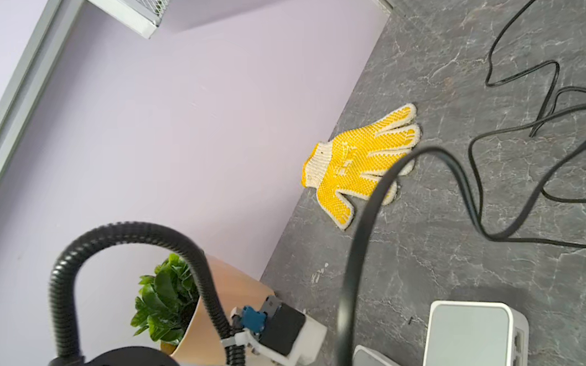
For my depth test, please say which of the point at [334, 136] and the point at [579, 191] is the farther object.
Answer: The point at [334, 136]
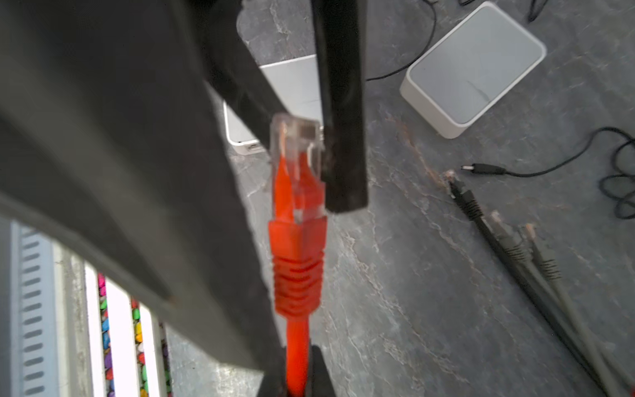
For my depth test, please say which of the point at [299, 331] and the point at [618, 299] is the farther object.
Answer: The point at [618, 299]
